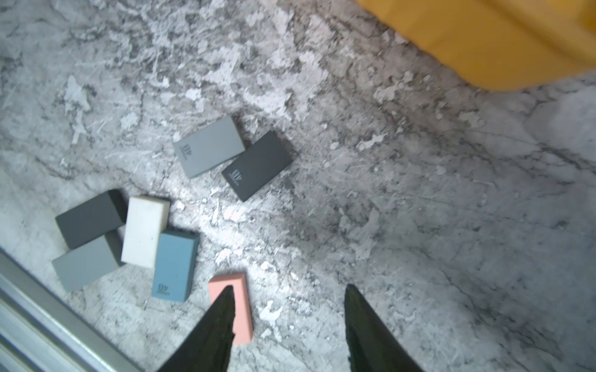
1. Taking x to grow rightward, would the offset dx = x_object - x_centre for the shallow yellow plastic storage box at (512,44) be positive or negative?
positive
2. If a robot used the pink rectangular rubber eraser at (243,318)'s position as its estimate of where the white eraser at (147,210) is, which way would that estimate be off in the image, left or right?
right
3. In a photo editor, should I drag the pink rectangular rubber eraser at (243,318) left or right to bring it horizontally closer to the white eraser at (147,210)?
left
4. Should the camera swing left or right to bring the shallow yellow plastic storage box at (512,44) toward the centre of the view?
right
